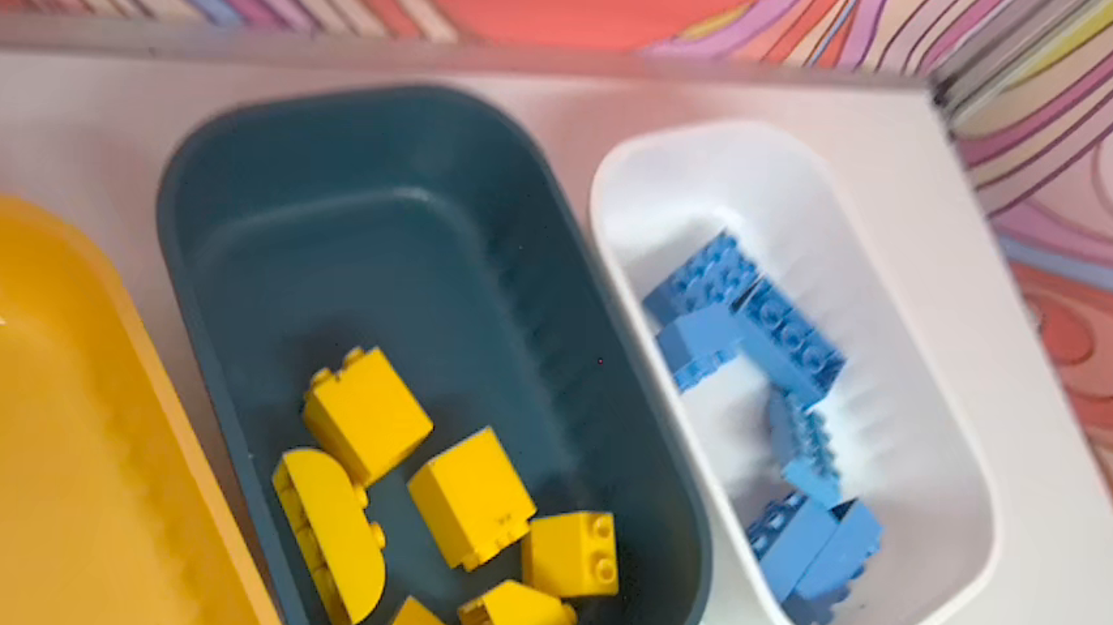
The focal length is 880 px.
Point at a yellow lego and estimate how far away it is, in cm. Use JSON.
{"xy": [365, 418], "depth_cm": 34.4}
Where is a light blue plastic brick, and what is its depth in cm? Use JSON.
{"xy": [800, 440], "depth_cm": 43.3}
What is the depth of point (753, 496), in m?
0.450
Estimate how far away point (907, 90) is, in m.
0.685
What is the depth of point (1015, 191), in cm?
69.4
